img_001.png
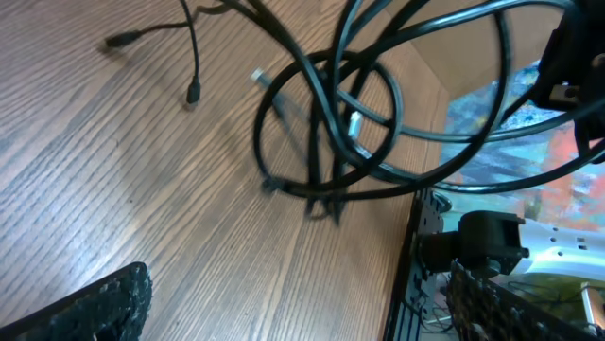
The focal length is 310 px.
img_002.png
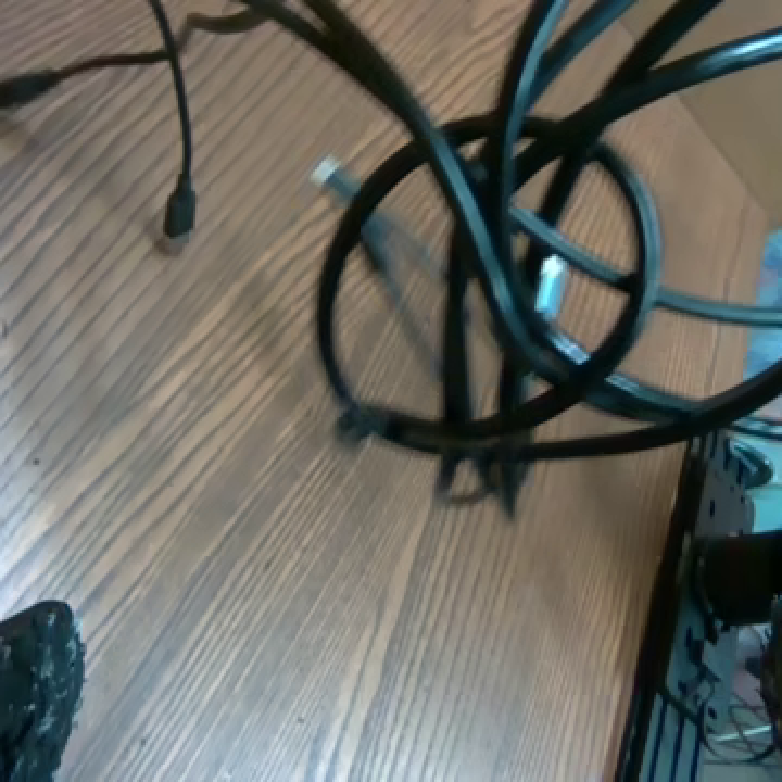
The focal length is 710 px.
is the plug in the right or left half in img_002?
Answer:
left
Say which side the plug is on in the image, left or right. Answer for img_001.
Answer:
left
